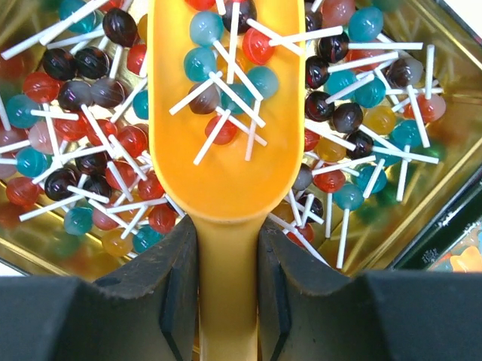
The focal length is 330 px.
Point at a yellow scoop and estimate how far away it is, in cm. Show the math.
Position in the image: (227, 189)
Edge pixels: (160, 180), (294, 180)
Span in the image = 294 − 160 = 134 px
Real span ≈ 5.1 cm
Distance = focal length × real span / span in the image = 330 × 5.1 / 134 = 12.6 cm
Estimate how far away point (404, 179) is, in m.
0.150
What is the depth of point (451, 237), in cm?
13.1
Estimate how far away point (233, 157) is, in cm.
14.2
